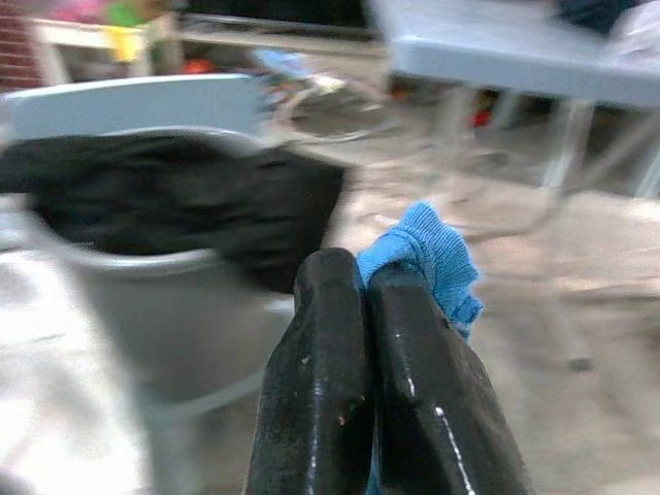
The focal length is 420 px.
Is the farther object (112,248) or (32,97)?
(32,97)

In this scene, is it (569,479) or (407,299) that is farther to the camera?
(569,479)

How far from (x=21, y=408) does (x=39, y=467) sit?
151 mm

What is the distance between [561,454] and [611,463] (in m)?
0.10

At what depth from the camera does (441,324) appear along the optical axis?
0.07 m

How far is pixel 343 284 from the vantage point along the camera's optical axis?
8.0cm

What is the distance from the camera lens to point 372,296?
8.0 centimetres

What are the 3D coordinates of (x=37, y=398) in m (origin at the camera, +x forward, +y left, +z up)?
(0.913, 0.641, -0.329)

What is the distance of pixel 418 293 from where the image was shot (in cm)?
7.6

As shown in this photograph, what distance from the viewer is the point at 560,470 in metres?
0.86

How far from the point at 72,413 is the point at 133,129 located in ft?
2.06

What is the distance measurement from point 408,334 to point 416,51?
1.856ft

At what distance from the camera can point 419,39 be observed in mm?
555

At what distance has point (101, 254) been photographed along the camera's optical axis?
16.50 inches

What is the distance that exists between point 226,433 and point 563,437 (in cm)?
72.8

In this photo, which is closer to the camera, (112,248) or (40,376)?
(112,248)

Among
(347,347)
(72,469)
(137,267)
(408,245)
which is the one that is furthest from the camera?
(72,469)

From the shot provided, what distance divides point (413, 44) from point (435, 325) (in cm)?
56.4

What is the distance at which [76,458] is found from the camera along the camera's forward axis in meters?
0.83

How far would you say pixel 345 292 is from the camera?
0.08 meters

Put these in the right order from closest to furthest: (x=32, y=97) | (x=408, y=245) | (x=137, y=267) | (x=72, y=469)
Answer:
(x=408, y=245), (x=137, y=267), (x=32, y=97), (x=72, y=469)

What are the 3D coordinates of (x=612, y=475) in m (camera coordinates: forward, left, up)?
(0.862, -0.573, -0.469)

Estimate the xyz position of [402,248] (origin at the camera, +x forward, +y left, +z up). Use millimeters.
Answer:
(91, -15, 0)
